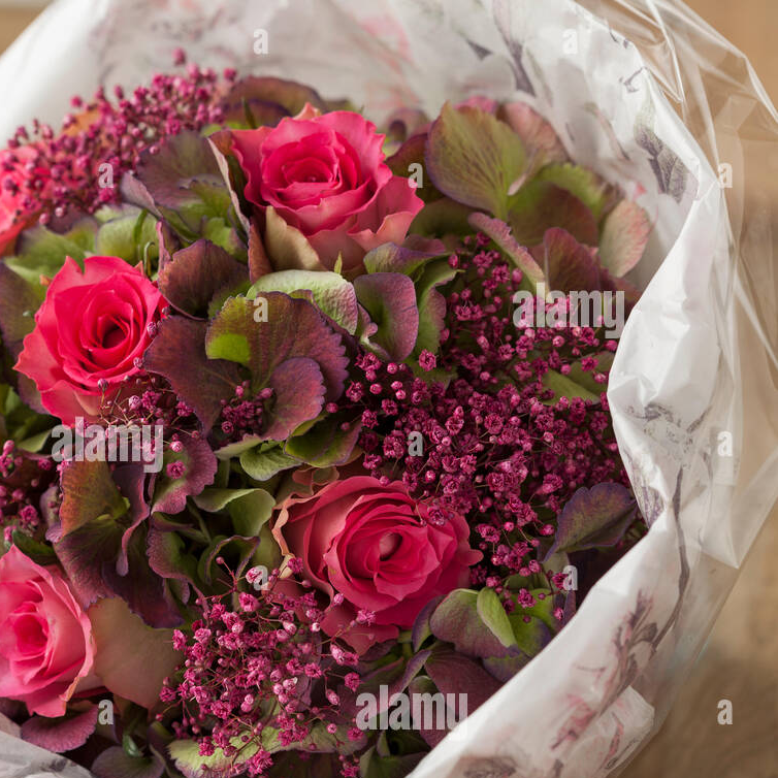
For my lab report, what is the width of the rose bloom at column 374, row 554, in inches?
~1.8 in
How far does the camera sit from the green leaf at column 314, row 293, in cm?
~50.4 cm
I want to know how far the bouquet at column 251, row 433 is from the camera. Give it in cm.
~50.1 cm
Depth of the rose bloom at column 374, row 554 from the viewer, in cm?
~48.9 cm
